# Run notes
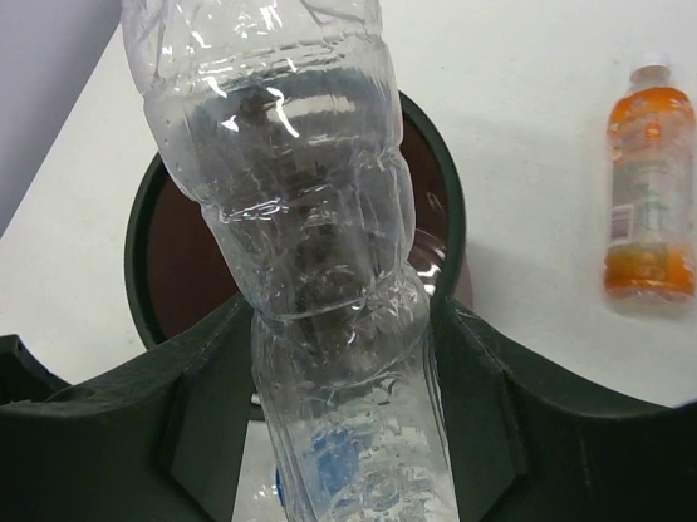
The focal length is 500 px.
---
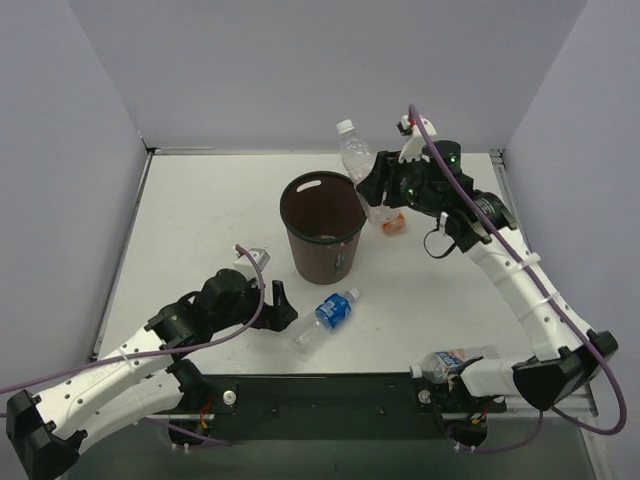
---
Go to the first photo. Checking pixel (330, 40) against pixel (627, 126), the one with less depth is pixel (330, 40).
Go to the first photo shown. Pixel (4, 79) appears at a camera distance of 64.7 centimetres.
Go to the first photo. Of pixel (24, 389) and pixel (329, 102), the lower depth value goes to pixel (329, 102).
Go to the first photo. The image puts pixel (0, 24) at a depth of 62.0 centimetres.
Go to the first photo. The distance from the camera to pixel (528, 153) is 47.2 centimetres.
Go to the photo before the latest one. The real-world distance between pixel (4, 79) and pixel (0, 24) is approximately 6.8 centimetres.
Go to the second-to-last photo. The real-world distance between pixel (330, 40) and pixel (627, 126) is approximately 36.3 centimetres.
